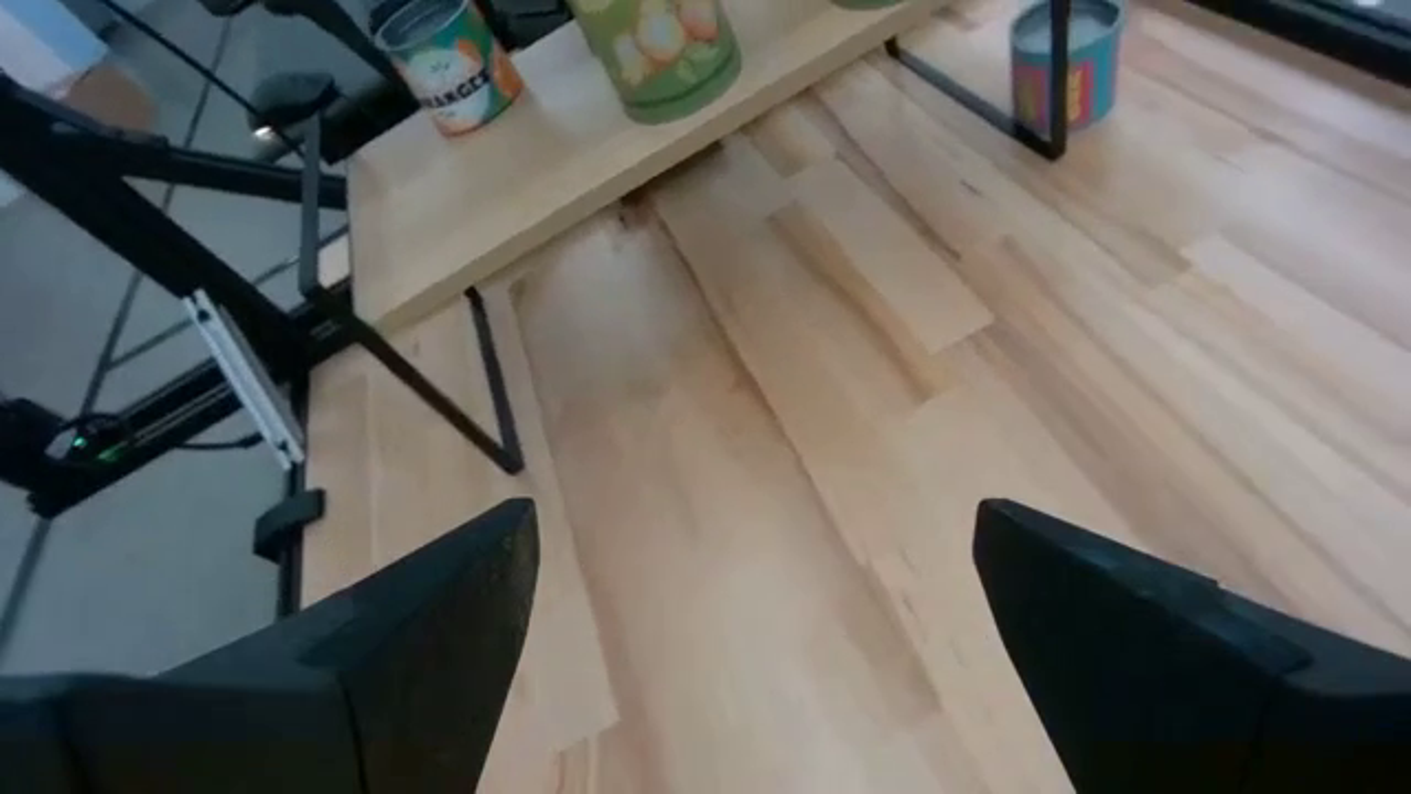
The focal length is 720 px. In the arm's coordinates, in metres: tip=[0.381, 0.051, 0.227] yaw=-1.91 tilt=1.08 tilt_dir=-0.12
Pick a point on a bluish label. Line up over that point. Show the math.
Bluish label: pixel (453, 62)
Spot straight below the gripper: below the image
Gap right in the image ≈ -0.179 m
Gap up in the image ≈ 0.354 m
Image right, in the arm's axes = (cos(yaw), sin(yaw)) = (cos(-1.91), sin(-1.91)) = (-0.333, -0.943)
Image up, in the arm's axes = (-sin(yaw), cos(yaw)) = (0.943, -0.333)
Move = gap right · image right + gap up · image up = -0.179 · (-0.333, -0.943) + 0.354 · (0.943, -0.333) = (0.393, 0.051) m
Goal = tip + move = (0.381, 0.051) + (0.393, 0.051) = (0.774, 0.102) m
Length of the move = √(0.393² + 0.051²) = 0.396 m
Lined up already (within 0.02 m)? 0.396 ≥ 0.02, so no
